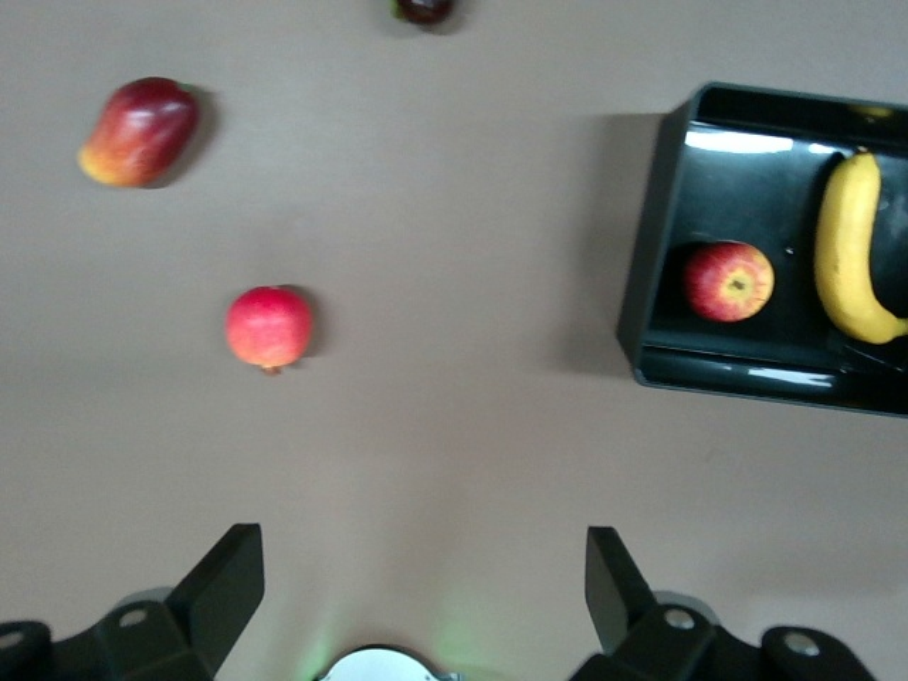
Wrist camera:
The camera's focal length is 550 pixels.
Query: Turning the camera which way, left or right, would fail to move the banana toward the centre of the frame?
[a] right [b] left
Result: [b]
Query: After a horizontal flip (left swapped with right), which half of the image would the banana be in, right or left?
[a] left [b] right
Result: [a]
